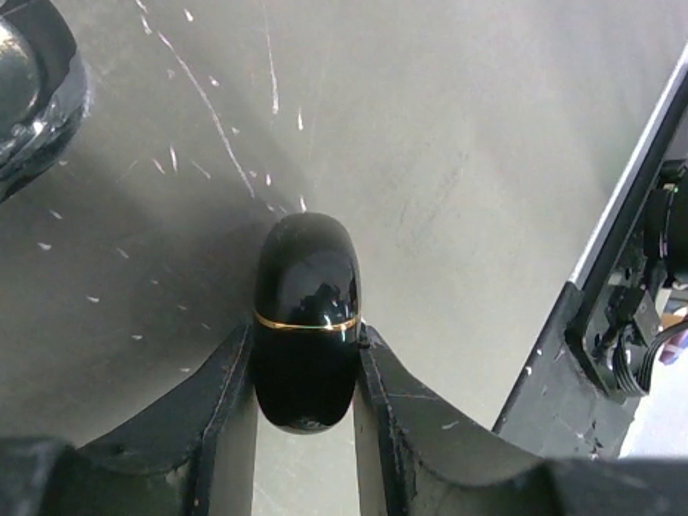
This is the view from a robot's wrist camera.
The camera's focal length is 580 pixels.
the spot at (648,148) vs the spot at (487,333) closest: spot at (487,333)
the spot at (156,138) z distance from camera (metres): 0.13
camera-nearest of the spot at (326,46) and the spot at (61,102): spot at (61,102)
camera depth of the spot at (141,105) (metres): 0.13
